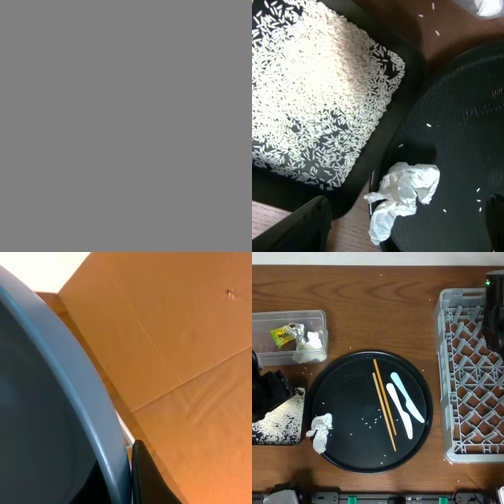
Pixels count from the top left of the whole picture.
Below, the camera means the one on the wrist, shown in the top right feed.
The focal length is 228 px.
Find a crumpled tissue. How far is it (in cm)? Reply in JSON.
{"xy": [404, 192], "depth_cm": 23.4}
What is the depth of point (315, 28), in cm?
20.8
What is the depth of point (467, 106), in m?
0.276
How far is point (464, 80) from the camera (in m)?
0.266
